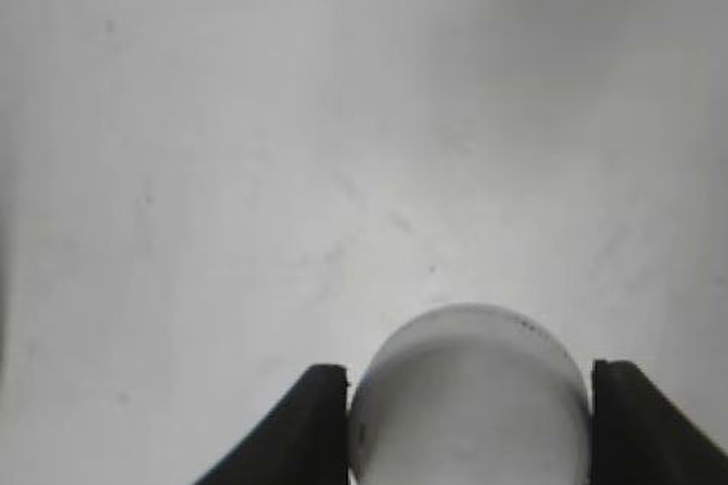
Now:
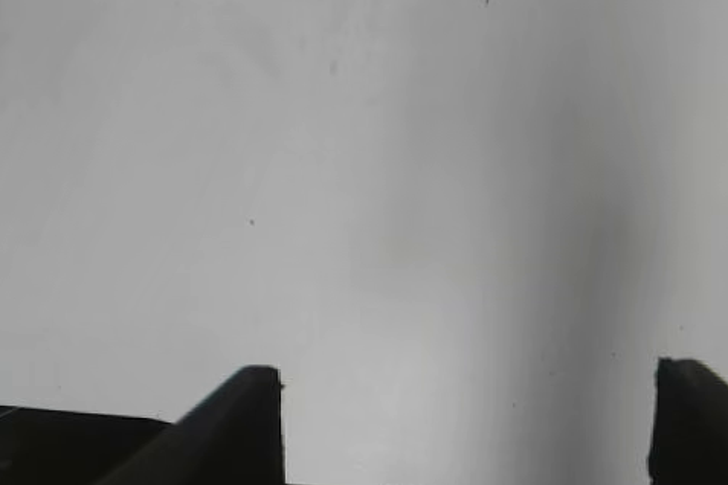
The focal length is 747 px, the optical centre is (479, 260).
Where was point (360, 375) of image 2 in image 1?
out of view
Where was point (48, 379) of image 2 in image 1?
out of view
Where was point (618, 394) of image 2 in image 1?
out of view
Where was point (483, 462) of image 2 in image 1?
out of view
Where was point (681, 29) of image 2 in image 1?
out of view
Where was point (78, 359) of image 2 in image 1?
out of view
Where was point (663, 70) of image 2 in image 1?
out of view
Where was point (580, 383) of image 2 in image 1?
out of view
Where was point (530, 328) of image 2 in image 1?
out of view
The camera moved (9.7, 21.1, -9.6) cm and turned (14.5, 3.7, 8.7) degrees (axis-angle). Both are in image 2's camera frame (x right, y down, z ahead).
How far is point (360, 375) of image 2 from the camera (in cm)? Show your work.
Same point in image 1: out of view, so can't triangulate
Estimated depth ≈ 33.3 cm
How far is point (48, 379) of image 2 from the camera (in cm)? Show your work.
Same point in image 1: out of view, so can't triangulate
Estimated depth ≈ 32.6 cm
